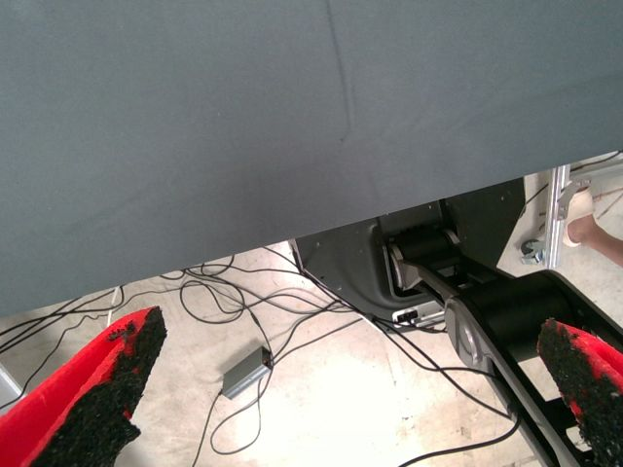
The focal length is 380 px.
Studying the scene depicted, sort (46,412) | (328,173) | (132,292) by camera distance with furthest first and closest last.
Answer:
1. (132,292)
2. (328,173)
3. (46,412)

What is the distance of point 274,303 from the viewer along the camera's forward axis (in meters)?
1.234

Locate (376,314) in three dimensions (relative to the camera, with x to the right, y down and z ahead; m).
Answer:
(0.159, 0.209, 1.042)

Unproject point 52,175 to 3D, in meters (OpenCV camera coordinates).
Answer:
(-0.179, -0.042, 0.254)

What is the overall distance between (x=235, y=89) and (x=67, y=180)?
0.130 meters

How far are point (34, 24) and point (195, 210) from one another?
140mm

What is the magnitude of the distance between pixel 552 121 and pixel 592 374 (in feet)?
0.923

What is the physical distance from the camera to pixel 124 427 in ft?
0.250

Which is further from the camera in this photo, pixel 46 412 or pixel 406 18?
pixel 406 18

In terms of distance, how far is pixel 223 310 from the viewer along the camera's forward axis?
121.9 centimetres

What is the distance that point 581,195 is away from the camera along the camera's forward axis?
1.180 meters

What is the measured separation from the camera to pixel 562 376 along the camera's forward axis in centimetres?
8.9

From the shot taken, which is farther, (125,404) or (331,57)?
(331,57)

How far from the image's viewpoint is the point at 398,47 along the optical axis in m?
0.253

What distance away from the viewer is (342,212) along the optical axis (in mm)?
303

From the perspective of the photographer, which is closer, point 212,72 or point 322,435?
point 212,72

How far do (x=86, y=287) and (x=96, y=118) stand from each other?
0.436 ft

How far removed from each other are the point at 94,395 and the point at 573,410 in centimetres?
10.0

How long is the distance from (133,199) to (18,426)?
0.231 m

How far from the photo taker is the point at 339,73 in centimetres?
25.5

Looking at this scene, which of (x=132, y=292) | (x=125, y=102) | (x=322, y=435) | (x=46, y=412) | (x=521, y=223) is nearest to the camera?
(x=46, y=412)

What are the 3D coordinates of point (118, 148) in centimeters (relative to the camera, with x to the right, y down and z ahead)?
(-13.4, -6.0, 25.3)

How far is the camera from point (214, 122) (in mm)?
256
